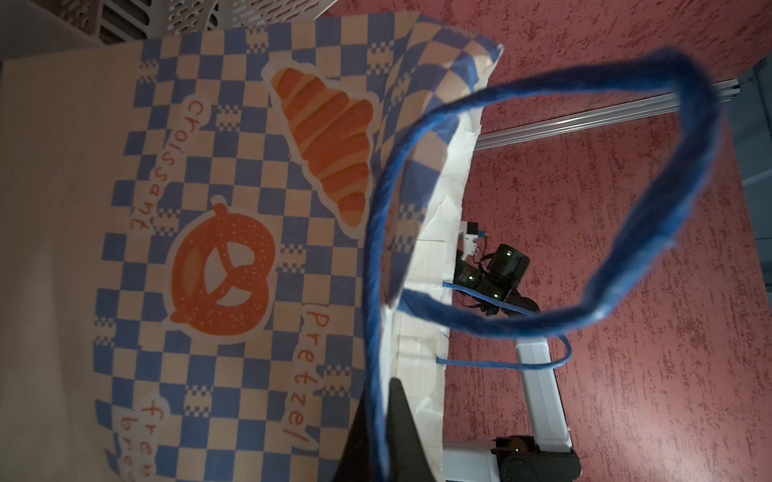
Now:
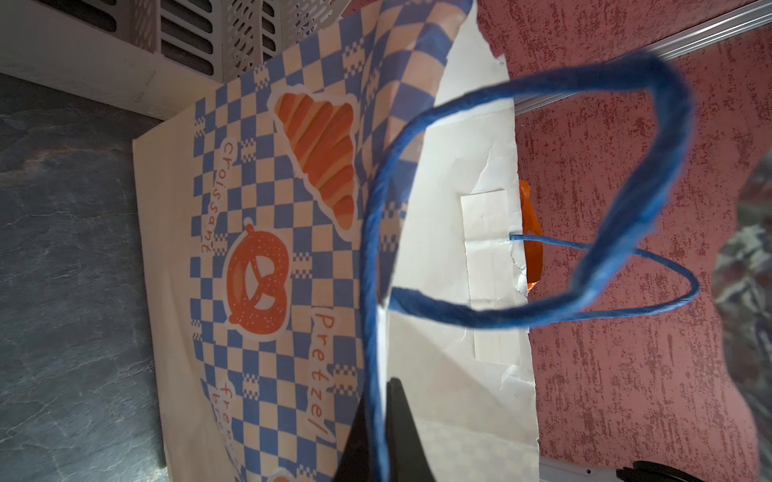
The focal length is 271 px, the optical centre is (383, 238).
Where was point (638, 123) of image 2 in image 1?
[514, 181]
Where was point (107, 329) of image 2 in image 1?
out of view
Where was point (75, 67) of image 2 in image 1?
out of view
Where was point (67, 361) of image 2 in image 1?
out of view
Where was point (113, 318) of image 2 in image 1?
out of view
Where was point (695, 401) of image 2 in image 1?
hidden
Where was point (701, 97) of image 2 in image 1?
[551, 170]
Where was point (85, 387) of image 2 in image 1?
out of view
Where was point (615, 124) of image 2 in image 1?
[500, 179]
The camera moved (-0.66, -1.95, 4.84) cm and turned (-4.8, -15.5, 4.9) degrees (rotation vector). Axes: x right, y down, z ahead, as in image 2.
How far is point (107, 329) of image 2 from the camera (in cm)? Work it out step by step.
Same point in image 1: out of view, so can't triangulate
Depth ≈ 22.4 cm
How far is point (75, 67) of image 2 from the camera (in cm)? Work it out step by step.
Same point in image 1: out of view, so can't triangulate
Depth ≈ 19.4 cm
